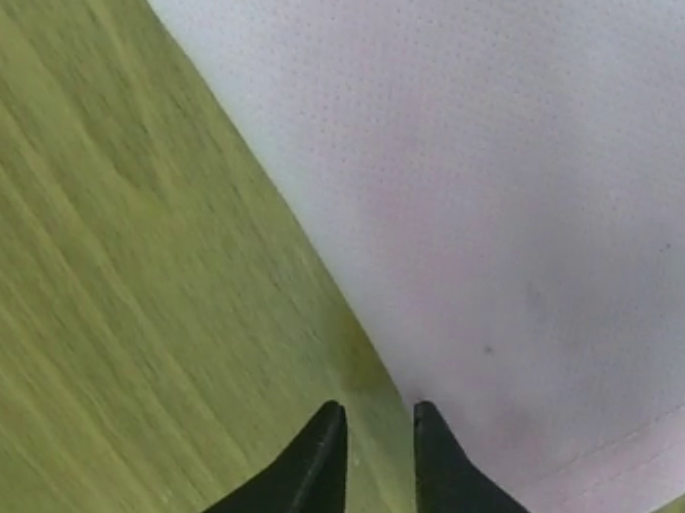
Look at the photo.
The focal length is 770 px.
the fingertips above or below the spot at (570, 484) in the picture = above
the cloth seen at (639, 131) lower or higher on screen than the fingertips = higher
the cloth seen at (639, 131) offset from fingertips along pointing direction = 2 cm
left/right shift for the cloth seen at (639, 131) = 4 cm right
